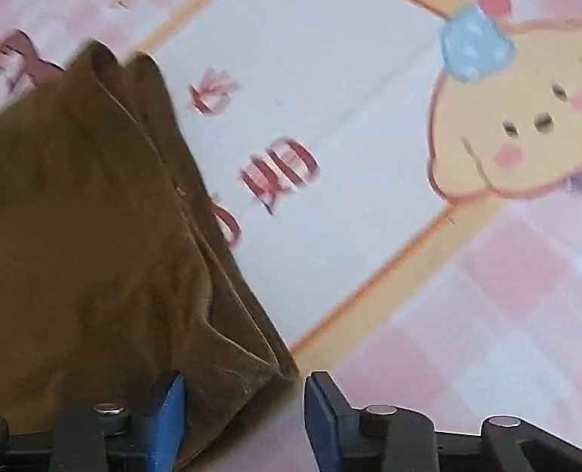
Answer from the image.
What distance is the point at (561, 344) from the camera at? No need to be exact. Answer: 6 inches
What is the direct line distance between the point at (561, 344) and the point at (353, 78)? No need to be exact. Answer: 5 inches
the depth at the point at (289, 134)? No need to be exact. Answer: 9 inches
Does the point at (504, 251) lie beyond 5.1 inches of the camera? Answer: yes
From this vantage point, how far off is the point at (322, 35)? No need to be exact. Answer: 10 inches
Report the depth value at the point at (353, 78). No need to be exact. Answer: 9 inches
